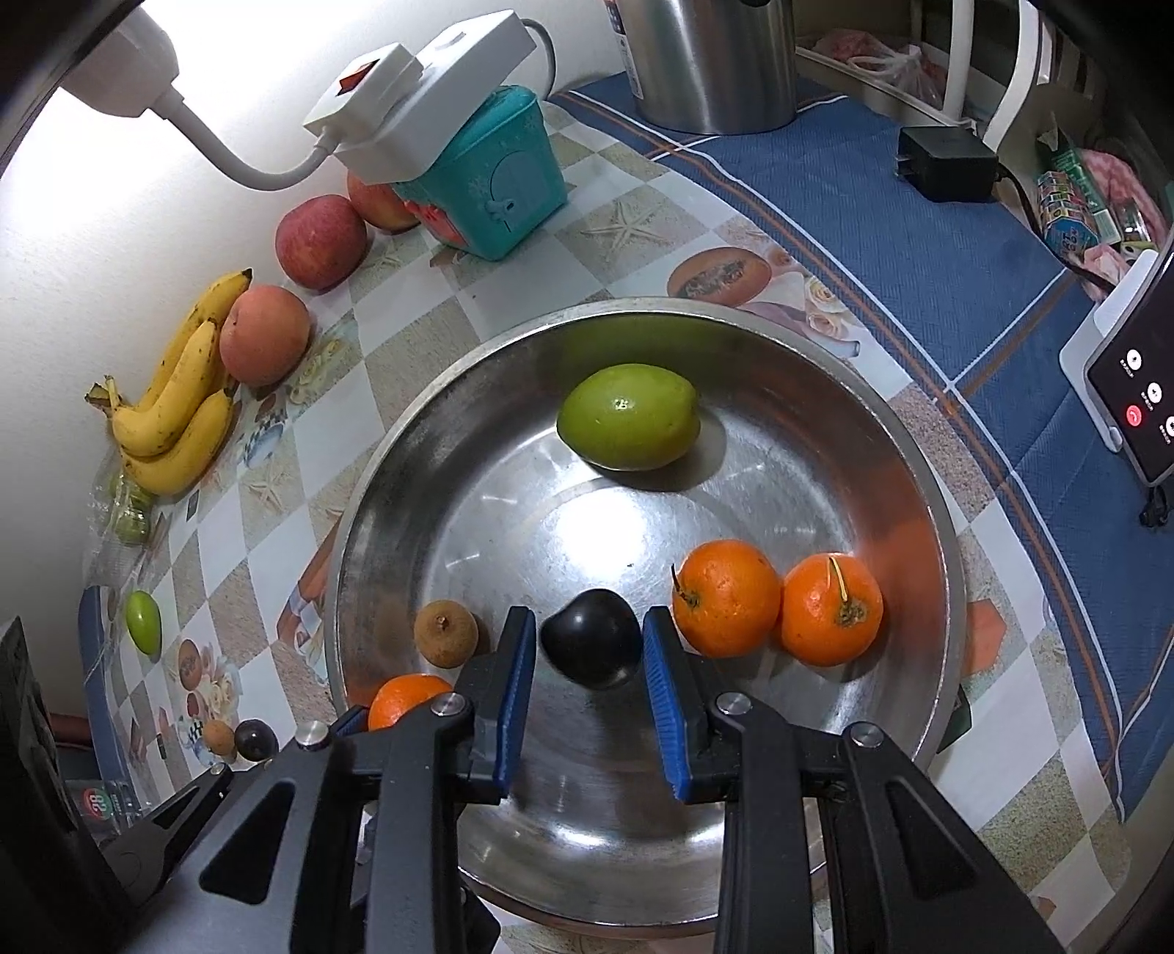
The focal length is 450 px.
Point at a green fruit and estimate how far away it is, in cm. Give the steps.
Pixel: (633, 415)
Edges: (628, 364), (628, 470)
Span in the image = 470 - 364 = 106 px
True span ≈ 3.7 cm
Depth = focal length · true span / span in the image = 450 · 3.7 / 106 = 15.7 cm
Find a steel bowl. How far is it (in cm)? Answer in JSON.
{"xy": [470, 505], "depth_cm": 19.0}
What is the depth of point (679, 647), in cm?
10.0
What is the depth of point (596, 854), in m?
0.135
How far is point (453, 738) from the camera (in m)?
0.071
